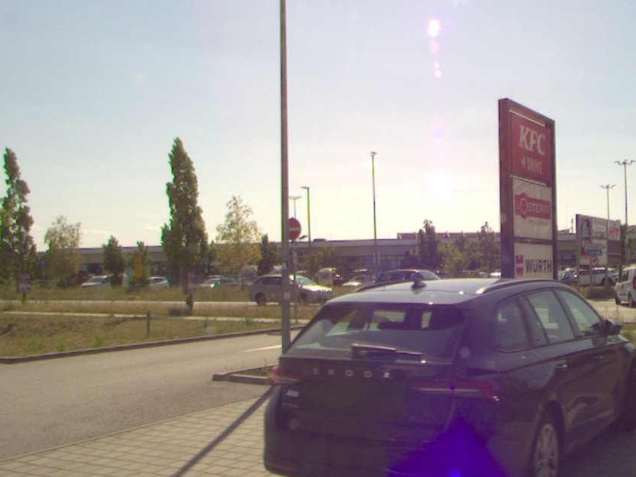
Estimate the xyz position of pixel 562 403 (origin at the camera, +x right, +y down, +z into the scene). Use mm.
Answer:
(1615, 1044, 4687)

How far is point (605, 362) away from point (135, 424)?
4879mm

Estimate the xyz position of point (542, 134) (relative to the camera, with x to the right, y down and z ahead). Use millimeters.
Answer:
(4527, -2037, 14585)

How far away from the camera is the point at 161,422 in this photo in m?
8.06

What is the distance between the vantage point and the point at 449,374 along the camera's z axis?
13.2 ft

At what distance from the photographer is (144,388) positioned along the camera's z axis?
34.0 ft

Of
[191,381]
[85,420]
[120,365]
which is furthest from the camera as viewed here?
[120,365]

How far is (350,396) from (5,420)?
5.46 metres

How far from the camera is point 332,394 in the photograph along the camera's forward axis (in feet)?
14.5

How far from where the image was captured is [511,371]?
429 centimetres

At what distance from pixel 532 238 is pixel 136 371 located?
7.46m

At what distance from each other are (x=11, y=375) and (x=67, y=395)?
2.66 m

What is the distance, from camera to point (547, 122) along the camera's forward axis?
1473cm

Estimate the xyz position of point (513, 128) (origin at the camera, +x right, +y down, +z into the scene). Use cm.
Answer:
(363, -196, 1345)

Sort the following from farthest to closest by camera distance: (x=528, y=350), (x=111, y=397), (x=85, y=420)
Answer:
(x=111, y=397)
(x=85, y=420)
(x=528, y=350)

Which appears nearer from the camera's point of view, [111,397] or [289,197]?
[111,397]

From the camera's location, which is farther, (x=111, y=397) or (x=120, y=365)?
(x=120, y=365)

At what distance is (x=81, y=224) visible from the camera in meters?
68.7

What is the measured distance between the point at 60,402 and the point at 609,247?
4149 centimetres

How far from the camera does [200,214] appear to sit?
104 ft

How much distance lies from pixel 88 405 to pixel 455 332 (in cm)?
619

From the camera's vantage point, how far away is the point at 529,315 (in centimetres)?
487

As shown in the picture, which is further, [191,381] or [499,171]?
[499,171]
